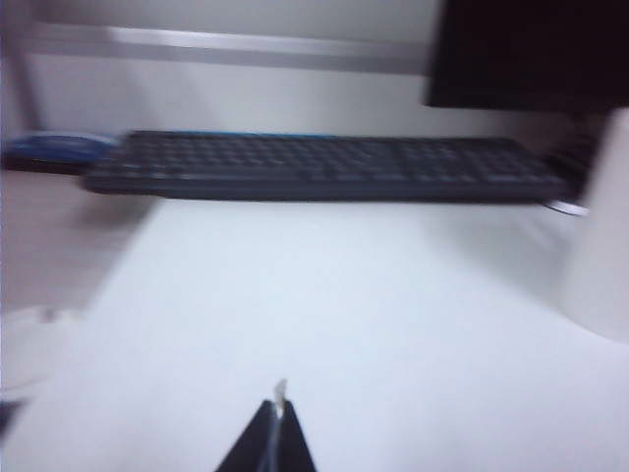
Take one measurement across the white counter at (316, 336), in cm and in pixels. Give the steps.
Actual span ≈ 31.3 cm
Endpoints: (70, 336), (599, 336)
Apparent span = 599 − 70 = 529 px
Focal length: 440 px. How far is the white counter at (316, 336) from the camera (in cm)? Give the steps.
Depth = focal length × actual span ÷ apparent span = 440 × 31.3 ÷ 529 = 26.0 cm
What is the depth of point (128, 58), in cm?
56.6
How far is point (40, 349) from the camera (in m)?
0.30
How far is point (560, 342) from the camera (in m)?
0.27
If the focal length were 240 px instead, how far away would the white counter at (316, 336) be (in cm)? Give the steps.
Depth = focal length × actual span ÷ apparent span = 240 × 31.3 ÷ 529 = 14.2 cm
